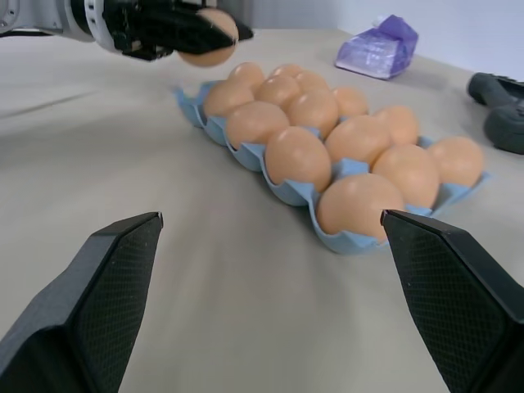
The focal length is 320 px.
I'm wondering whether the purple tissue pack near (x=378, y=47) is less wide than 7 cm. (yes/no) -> No
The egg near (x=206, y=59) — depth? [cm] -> About 26.7 cm from the camera.
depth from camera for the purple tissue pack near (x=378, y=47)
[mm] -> I'd say 528 mm.
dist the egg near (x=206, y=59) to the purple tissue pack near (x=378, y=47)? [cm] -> roughly 37.9 cm
